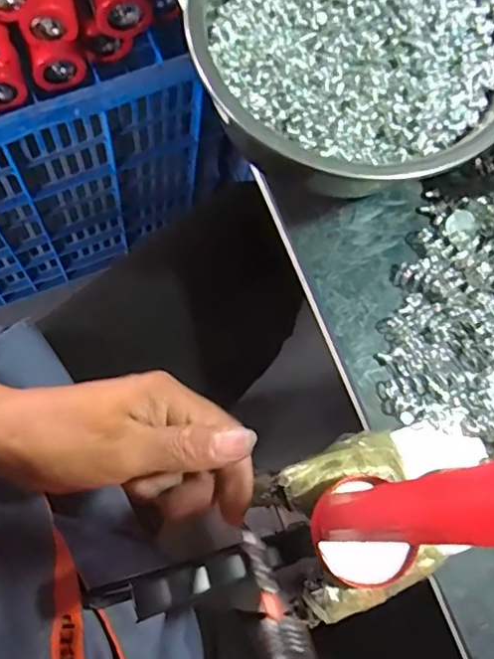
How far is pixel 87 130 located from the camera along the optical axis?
633 mm

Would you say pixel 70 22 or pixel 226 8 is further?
pixel 70 22

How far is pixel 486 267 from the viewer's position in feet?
1.173

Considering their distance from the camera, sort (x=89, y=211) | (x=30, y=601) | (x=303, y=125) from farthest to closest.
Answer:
(x=89, y=211), (x=303, y=125), (x=30, y=601)

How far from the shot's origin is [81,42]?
1.826 feet

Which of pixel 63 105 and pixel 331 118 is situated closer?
pixel 331 118

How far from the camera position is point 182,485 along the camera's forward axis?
26.7 centimetres

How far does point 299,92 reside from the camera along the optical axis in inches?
13.55

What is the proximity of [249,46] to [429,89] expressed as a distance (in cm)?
10.6

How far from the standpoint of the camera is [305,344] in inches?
38.77

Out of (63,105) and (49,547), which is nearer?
(49,547)

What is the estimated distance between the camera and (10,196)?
678 millimetres

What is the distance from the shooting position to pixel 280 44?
36.2 cm

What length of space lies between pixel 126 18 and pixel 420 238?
37.1cm

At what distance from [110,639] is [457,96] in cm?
37.7

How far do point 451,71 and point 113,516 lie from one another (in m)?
0.358

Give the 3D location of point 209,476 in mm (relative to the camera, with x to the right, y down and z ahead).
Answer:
(-19, 73, 268)

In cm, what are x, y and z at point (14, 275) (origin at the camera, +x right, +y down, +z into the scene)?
(-37.3, -8.4, 86.2)

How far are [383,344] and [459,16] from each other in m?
0.192

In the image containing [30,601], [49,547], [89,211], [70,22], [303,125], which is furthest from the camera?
[89,211]

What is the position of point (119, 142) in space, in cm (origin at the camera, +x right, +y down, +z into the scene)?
(-15.8, -22.3, 68.7)

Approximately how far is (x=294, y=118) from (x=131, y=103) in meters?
0.342

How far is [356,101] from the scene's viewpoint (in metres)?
0.349
